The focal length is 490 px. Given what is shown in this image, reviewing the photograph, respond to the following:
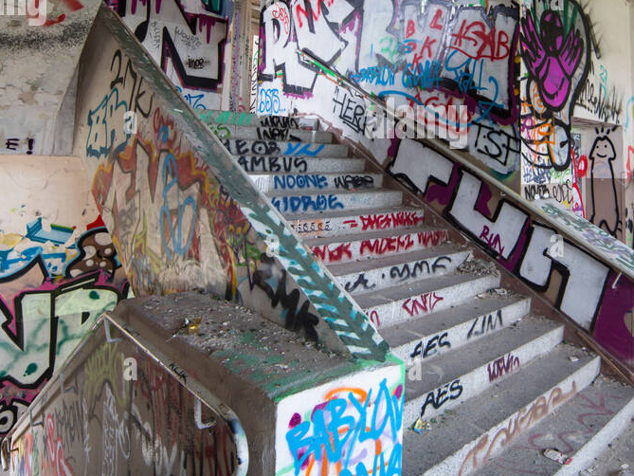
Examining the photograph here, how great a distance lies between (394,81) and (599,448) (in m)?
4.52

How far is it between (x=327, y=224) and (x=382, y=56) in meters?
2.97

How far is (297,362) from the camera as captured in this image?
204 centimetres

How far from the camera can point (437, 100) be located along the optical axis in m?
5.43

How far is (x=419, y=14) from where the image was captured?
585cm

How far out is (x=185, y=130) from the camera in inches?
124

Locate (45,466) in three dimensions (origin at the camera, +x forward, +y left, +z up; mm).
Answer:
(4707, 2039, -1736)

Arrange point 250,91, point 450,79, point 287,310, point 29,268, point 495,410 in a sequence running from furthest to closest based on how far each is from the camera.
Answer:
point 250,91 → point 29,268 → point 450,79 → point 495,410 → point 287,310

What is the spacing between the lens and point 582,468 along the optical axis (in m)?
3.18

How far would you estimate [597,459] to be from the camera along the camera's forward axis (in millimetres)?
3288

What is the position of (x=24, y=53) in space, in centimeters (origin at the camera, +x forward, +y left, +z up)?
(415, 219, 146)

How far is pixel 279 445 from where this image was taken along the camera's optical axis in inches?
69.7

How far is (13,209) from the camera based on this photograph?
5.98 metres

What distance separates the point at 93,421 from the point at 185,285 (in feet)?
3.53

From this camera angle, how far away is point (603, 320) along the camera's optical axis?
4.01 m

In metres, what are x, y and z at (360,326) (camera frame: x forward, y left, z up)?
(2.18, -0.21, -0.36)

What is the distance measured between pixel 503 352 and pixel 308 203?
85.0 inches

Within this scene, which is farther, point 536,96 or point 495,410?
point 536,96

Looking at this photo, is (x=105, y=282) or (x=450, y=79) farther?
(x=105, y=282)

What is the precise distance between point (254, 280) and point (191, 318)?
36 cm

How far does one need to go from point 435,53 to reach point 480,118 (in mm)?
1167

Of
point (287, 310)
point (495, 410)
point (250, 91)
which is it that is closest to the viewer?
point (287, 310)

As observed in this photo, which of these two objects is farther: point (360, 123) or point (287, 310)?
point (360, 123)
